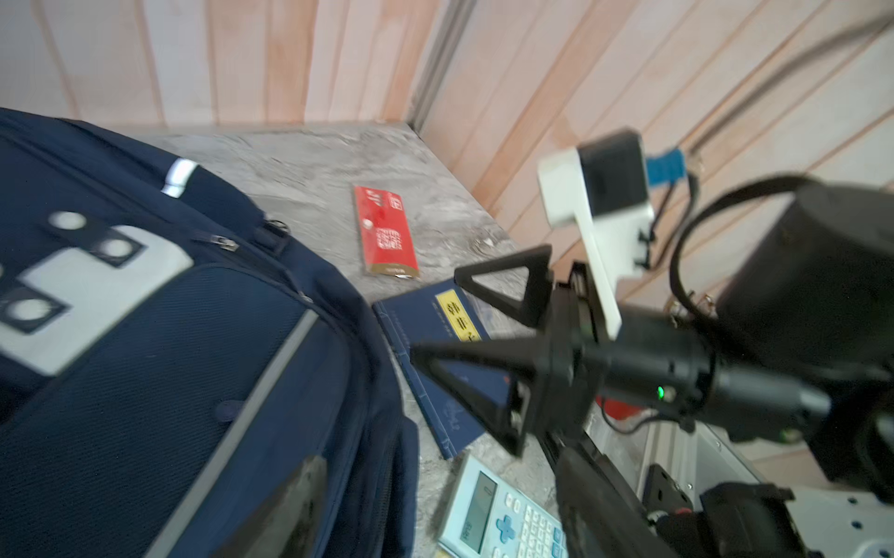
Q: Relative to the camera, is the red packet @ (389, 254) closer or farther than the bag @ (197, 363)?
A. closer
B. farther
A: B
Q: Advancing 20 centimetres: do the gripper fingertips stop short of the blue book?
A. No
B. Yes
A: B
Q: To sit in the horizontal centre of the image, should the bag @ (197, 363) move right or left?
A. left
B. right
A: B
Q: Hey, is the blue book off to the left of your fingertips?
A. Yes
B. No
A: A
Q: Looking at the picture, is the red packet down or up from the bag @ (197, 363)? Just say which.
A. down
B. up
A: B
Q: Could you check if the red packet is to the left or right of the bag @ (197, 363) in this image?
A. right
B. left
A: A
